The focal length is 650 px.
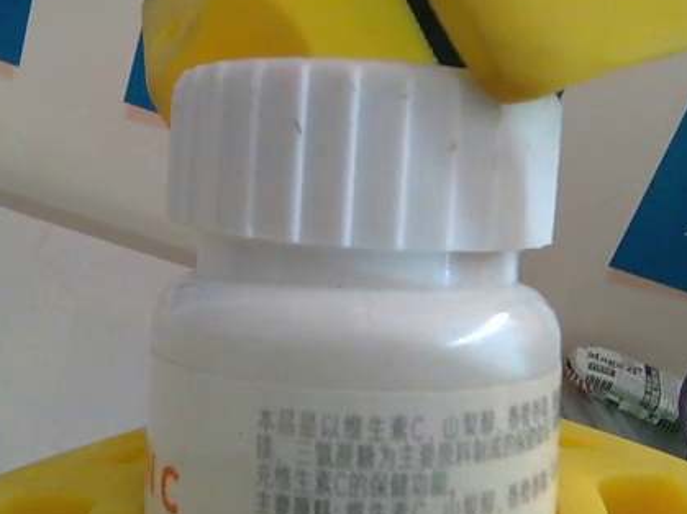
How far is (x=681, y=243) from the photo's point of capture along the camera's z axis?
686mm

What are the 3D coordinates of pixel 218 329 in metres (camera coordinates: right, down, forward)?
(-0.010, 0.006, 0.054)

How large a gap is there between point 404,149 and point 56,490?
0.052 meters

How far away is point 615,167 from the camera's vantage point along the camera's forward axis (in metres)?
0.658

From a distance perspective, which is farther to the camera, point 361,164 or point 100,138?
point 100,138

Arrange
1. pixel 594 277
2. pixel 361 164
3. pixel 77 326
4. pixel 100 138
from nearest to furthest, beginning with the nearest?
1. pixel 361 164
2. pixel 77 326
3. pixel 100 138
4. pixel 594 277

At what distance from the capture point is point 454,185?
54 millimetres

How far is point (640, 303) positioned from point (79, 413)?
577 mm

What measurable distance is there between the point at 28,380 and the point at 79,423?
2.01 inches

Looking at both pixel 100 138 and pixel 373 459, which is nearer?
pixel 373 459

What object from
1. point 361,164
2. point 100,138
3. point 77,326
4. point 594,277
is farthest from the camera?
point 594,277

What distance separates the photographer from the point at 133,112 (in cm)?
64.6

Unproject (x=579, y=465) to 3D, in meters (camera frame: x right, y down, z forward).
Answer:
(0.026, 0.023, 0.072)

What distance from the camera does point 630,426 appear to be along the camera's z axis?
25.79 inches

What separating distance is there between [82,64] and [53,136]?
83 mm

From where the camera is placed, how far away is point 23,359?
0.442 m

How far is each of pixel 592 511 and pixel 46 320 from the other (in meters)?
0.495

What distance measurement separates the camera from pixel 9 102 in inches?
25.30

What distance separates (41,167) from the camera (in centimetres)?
66.6

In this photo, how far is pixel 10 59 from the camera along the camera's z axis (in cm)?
62.8

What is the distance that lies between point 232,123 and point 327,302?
1.7 centimetres

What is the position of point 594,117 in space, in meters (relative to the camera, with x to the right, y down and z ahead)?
(0.251, -0.141, 0.640)

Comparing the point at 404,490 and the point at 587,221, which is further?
the point at 587,221
